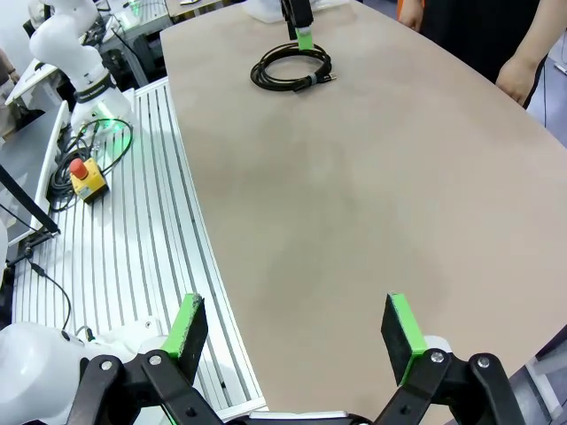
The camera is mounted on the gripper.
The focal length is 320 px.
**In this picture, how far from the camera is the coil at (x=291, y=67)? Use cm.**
59.8 cm

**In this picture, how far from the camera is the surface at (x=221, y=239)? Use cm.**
39.2 cm

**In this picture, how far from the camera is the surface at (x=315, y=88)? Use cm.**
54.5 cm

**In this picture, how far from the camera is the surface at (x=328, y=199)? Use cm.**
40.4 cm

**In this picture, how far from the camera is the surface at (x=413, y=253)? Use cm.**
34.5 cm

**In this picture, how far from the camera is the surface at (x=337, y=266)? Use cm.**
35.1 cm

